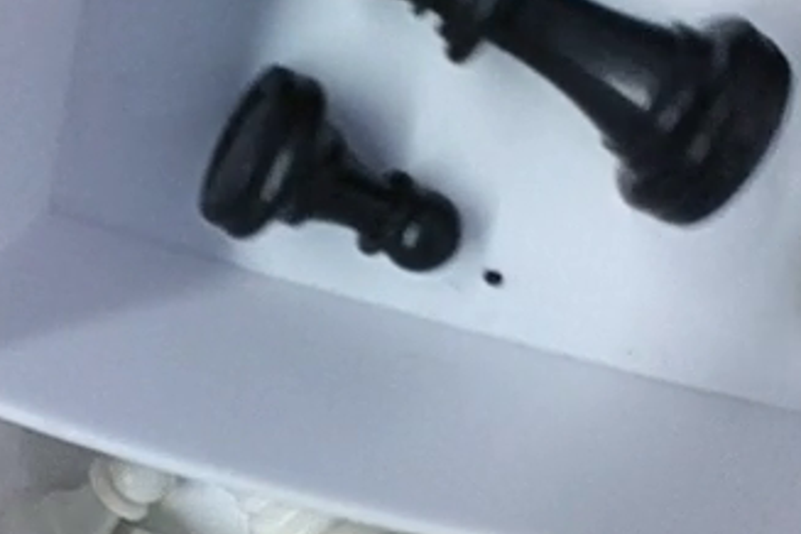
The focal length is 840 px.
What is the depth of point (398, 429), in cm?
7.0
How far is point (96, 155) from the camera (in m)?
0.079
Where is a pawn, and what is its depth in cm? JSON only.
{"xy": [285, 165], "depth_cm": 6.8}
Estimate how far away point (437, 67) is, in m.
0.077
